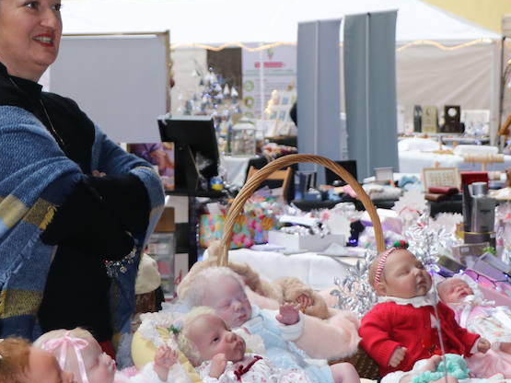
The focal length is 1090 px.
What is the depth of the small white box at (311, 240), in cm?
417.6
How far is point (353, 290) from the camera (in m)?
3.119
